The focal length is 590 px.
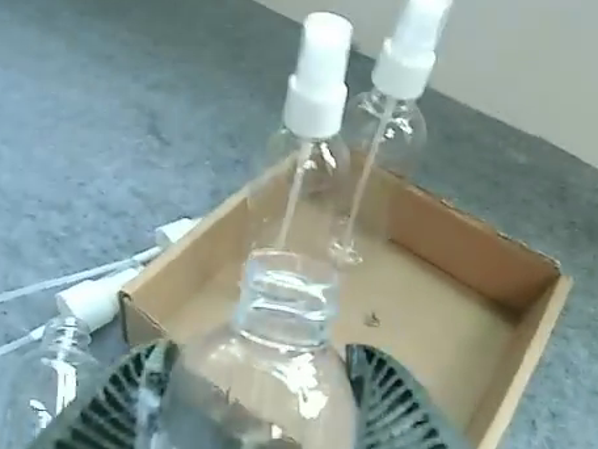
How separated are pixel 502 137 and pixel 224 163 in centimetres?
20.6

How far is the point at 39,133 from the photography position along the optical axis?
1.165ft

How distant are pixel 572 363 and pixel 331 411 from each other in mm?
246

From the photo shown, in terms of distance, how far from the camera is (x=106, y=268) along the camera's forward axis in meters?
0.29

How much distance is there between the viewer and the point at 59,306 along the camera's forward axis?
0.868ft

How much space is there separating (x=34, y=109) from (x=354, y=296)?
0.757 ft

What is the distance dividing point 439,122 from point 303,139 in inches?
8.99

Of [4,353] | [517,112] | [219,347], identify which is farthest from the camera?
[517,112]

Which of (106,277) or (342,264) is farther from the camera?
(342,264)

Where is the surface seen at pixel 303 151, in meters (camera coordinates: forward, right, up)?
(0.237, 0.002, 0.029)

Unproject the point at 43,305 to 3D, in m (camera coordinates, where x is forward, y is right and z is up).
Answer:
(0.274, -0.120, -0.038)

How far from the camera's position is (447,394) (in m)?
0.28

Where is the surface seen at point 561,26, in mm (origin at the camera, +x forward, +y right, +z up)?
(392, 169, 127)

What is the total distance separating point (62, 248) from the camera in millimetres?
300

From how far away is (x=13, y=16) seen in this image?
0.43 m

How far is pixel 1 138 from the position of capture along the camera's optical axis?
34.7 cm

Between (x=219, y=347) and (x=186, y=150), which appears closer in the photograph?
(x=219, y=347)

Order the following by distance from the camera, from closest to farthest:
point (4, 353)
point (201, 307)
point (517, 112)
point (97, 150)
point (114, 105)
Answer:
point (4, 353) < point (201, 307) < point (97, 150) < point (114, 105) < point (517, 112)

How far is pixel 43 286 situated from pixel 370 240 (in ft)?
0.54

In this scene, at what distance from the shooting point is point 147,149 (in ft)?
1.19

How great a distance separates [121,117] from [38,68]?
0.07m

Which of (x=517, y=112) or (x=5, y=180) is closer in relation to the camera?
(x=5, y=180)

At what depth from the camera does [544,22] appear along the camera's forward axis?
0.40 m
